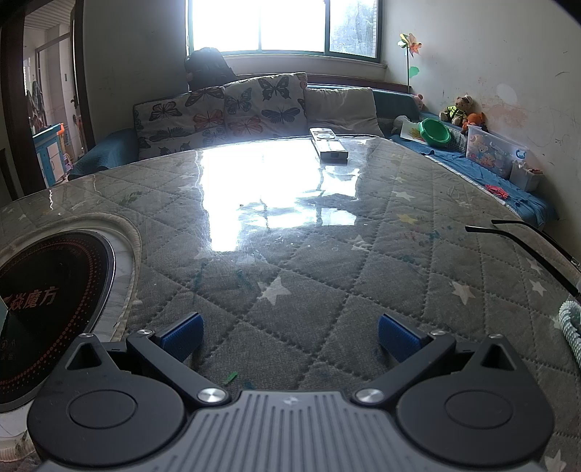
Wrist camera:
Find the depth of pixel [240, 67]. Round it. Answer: Around 210 centimetres.
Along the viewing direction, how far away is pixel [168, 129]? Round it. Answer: Around 141 centimetres.
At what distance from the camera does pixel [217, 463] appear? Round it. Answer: Around 3 centimetres.
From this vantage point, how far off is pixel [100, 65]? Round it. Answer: Around 117 centimetres.
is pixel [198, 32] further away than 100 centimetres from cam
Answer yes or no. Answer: Yes.
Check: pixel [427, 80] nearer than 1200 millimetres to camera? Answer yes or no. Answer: No.
